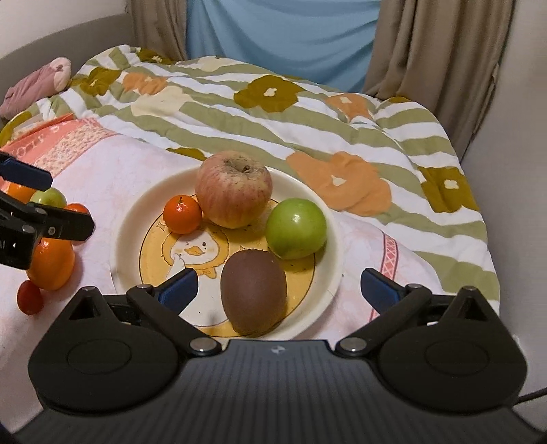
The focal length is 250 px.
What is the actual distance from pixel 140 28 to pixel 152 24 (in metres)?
0.122

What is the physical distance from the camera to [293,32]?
1144 millimetres

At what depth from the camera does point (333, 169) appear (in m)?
0.639

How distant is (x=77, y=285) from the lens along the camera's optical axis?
0.588 feet

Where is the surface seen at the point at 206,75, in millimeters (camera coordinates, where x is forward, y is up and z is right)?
(1015, 617, -322)

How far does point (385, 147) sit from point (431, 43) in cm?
60.9

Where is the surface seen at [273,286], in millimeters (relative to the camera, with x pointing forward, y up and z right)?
(171, -52, -2)

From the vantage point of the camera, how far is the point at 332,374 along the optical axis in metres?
0.047

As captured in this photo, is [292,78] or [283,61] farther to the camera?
[283,61]

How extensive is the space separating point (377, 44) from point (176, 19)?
114.3cm

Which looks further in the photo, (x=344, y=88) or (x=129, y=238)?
(x=344, y=88)

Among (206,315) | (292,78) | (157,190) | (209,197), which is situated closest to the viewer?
(206,315)

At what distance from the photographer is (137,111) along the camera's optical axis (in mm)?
782

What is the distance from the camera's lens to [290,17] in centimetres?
108.9

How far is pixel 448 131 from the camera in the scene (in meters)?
1.049

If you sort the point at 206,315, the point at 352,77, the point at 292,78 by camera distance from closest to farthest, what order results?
the point at 206,315, the point at 292,78, the point at 352,77

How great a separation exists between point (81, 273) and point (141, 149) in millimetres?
213

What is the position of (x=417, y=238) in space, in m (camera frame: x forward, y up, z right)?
(0.491, -0.059, 0.304)

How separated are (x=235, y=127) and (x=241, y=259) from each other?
2.041 feet

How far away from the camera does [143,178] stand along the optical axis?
287 mm

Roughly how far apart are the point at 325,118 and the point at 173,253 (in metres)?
0.653

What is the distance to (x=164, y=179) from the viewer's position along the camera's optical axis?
243mm

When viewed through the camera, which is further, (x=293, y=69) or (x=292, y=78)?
(x=293, y=69)
